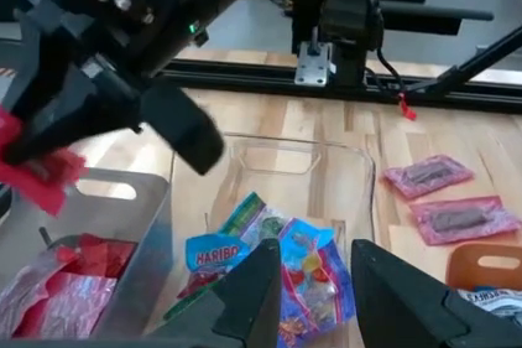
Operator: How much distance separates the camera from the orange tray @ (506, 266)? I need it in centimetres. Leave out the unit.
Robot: 33
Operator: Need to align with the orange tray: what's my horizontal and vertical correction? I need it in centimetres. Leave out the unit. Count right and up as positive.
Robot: (18, -12)
